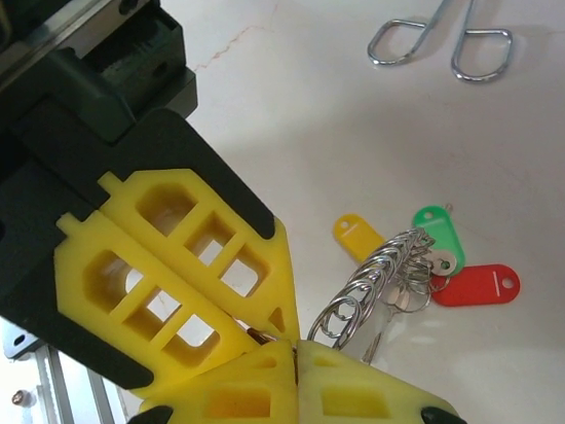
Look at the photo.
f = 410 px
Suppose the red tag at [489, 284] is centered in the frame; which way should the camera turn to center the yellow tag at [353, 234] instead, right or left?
Left
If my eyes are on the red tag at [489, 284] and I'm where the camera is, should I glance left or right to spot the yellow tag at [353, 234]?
Left
